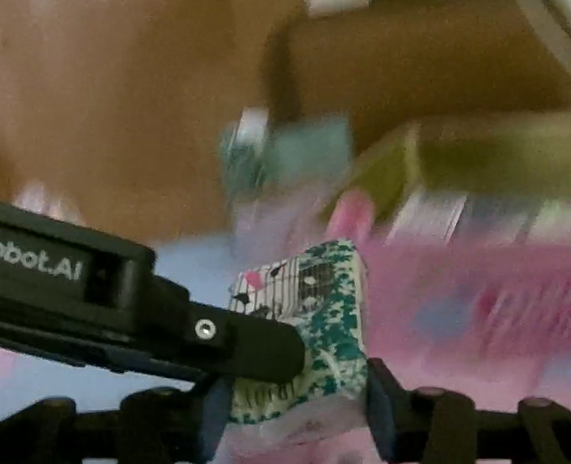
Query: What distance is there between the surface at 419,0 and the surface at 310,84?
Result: About 5.4 inches
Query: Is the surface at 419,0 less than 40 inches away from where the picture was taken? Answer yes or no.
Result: Yes
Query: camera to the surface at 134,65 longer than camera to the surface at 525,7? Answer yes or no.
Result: Yes
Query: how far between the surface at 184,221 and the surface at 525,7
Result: About 16.7 inches
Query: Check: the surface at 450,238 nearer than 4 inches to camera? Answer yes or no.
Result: No
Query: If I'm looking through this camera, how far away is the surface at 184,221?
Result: About 21.3 inches
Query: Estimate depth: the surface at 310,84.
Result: About 18.4 inches
